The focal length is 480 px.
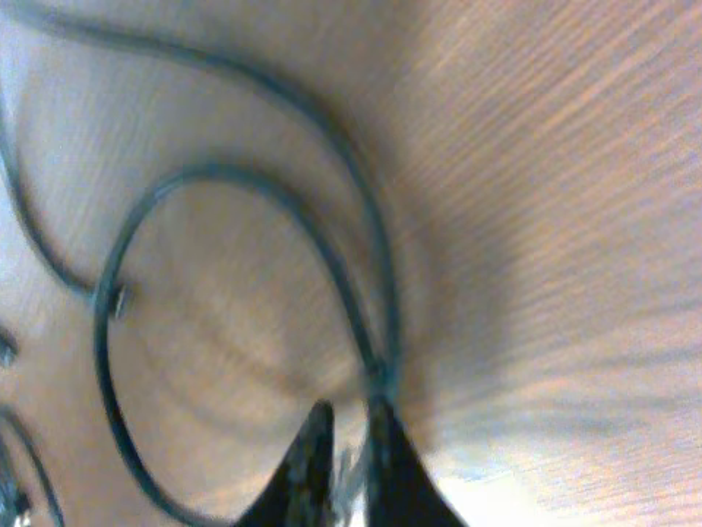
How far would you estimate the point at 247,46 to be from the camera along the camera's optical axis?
5.95 inches

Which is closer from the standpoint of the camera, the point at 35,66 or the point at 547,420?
the point at 547,420

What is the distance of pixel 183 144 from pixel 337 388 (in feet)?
0.35

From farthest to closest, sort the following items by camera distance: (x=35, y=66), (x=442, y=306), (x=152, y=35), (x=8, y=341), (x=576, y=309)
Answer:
(x=8, y=341), (x=35, y=66), (x=152, y=35), (x=442, y=306), (x=576, y=309)

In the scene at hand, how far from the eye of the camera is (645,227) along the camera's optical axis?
10.0cm

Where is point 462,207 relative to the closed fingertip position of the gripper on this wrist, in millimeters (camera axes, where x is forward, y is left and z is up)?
(27, -30, 49)

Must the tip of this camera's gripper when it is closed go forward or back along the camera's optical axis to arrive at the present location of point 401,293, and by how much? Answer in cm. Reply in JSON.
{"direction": "forward", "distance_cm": 4.3}

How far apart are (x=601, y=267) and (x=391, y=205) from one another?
0.06 m

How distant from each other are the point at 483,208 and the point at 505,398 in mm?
51

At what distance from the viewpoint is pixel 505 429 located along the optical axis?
0.13 m

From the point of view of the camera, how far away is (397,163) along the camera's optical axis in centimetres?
13.0

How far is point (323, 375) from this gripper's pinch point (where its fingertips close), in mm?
69

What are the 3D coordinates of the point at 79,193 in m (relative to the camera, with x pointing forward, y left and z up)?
(0.236, 0.138, 0.035)

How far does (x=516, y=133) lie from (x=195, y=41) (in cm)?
11.8

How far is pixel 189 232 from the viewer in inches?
7.50

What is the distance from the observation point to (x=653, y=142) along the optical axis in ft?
0.31

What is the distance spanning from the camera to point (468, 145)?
0.385 feet

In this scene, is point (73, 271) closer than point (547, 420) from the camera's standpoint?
No

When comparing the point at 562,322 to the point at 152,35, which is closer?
the point at 562,322

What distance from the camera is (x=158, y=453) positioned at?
0.25 meters

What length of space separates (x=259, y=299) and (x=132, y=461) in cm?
16.6

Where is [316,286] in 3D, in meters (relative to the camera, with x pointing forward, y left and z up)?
(0.157, 0.011, -0.007)

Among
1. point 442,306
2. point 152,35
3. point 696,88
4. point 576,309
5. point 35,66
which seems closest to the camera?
point 696,88

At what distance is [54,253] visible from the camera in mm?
269

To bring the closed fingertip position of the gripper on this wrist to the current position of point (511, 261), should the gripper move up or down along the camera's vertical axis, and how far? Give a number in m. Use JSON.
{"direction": "up", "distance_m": 0.035}

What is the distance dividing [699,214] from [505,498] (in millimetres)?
89

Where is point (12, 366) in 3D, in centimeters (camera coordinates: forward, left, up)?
(35.9, 26.2, -8.0)
